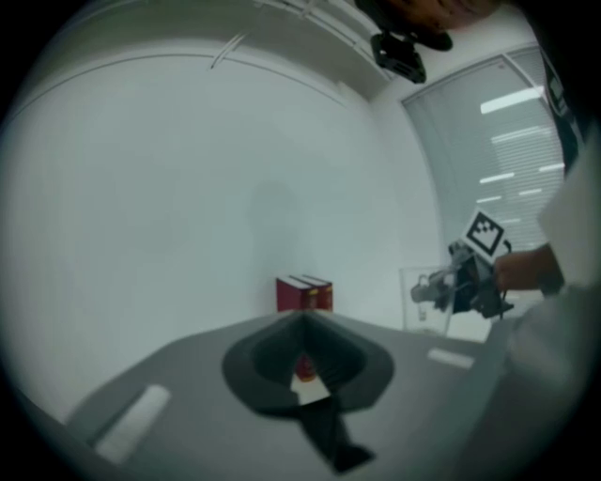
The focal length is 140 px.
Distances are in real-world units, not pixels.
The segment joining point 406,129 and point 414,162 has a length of 32.2 centimeters.
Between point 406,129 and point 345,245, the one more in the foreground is point 345,245.
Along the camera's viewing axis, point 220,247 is 37.7 centimeters out.
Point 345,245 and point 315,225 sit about 17.6 centimeters from each other.
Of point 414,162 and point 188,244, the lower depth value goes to point 188,244.
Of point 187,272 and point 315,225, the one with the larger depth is point 315,225.
